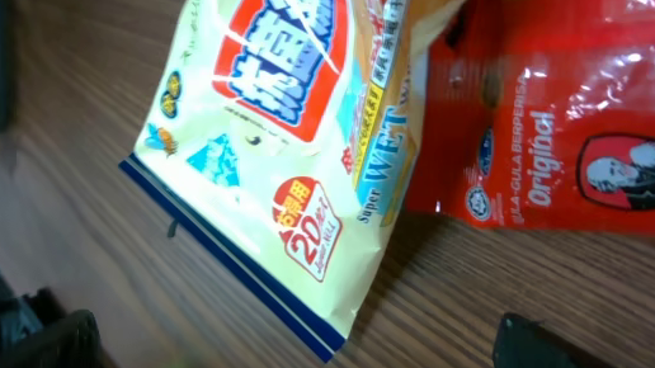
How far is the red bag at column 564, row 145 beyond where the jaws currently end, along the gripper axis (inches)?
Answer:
approx. 0.8 inches
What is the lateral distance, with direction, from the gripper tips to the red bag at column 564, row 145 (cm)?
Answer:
6.3 centimeters right
